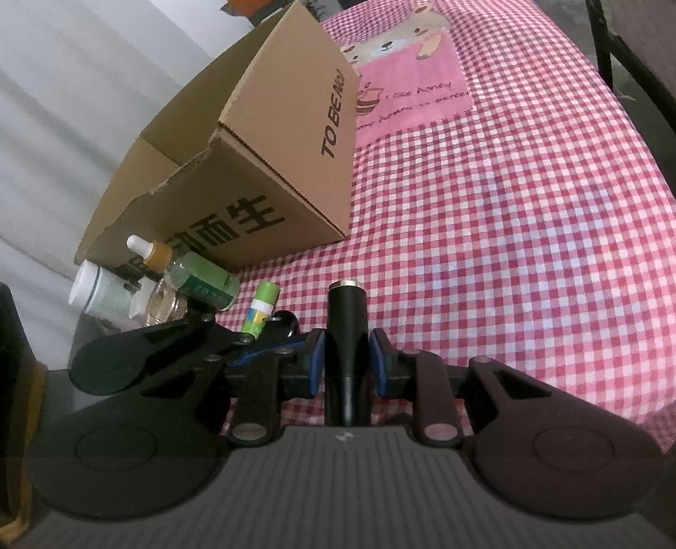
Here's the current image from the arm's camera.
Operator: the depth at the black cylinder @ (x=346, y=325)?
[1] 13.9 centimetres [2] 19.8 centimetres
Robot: [1]
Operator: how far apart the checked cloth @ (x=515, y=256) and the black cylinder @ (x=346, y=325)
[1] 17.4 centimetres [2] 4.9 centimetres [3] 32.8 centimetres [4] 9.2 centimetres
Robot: [4]
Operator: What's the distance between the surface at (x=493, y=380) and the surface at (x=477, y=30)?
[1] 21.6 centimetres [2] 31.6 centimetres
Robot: [2]
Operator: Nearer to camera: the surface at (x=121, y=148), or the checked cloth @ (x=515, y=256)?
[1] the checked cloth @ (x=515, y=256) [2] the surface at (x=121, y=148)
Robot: [1]
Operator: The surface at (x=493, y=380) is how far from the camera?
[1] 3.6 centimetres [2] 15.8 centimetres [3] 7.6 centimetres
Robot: [3]
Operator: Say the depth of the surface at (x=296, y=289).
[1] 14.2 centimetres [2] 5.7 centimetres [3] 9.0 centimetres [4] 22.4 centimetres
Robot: [4]
